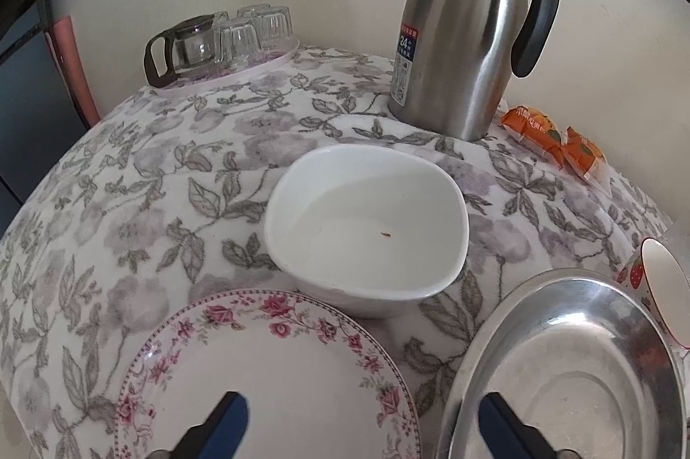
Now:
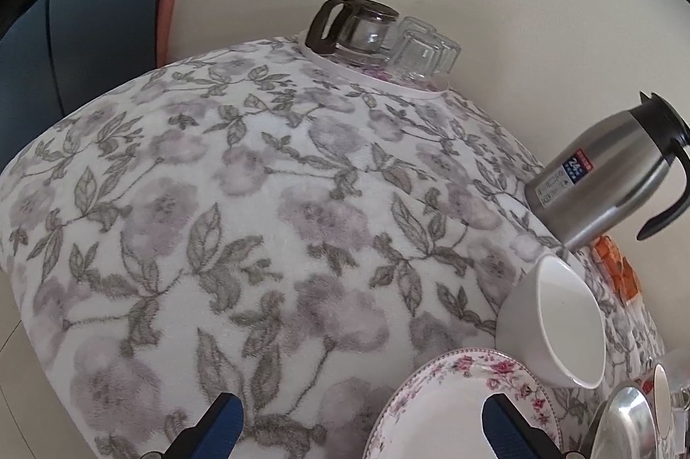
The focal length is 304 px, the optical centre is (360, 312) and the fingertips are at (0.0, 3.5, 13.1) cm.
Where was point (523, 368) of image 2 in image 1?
[302, 299]
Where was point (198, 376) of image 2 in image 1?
[63, 378]
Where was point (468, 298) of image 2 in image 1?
[261, 242]
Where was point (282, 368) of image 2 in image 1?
[99, 359]
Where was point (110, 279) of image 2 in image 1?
[28, 332]
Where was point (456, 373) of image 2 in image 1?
[219, 327]
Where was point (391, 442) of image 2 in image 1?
[164, 409]
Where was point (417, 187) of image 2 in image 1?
[213, 161]
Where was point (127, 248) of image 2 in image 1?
[35, 309]
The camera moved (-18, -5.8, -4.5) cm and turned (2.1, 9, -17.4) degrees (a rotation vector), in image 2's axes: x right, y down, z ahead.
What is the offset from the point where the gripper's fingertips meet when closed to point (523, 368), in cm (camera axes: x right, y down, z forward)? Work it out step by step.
Match in image 1: (302, 299)
Lens distortion: too large to triangulate
Estimated depth ~ 20.5 cm
Right of the camera ~ 12.4 cm
Down from the camera ~ 4.3 cm
From the fingertips = (right, down, depth) - fingertips = (12.4, 4.3, 20.5) - (0.0, 3.5, 13.1) = (12.4, 0.8, 7.4) cm
Between the fingers? no
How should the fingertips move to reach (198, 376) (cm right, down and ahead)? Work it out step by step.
Match in image 1: (63, 378)
Lens distortion: too large to triangulate
Estimated depth ~ 15.8 cm
Right of the camera ~ -9.6 cm
Down from the camera ~ 3.8 cm
From the fingertips = (right, down, depth) - fingertips = (-9.6, 3.8, 15.8) - (0.0, 3.5, 13.1) = (-9.6, 0.3, 2.7) cm
Between the fingers? no
